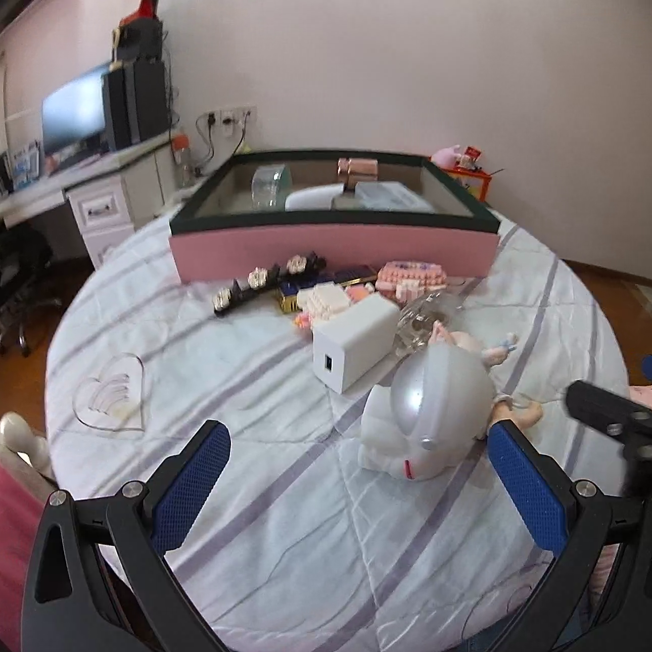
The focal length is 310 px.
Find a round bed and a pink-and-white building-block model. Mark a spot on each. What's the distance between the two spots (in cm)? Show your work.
Round bed: pixel (273, 506), depth ≈ 12.3 cm
Pink-and-white building-block model: pixel (412, 276), depth ≈ 21.5 cm
Difference in the image plane ≈ 14.2 cm
Depth difference = 21.5 - 12.3 = 9.2 cm
Distance = sqrt(difference in the image plane^2 + depth difference^2) = sqrt(14.2^2 + 9.2^2) = 16.9 cm
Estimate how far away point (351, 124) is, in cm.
116.2
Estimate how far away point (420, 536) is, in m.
0.117
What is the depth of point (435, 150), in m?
1.269
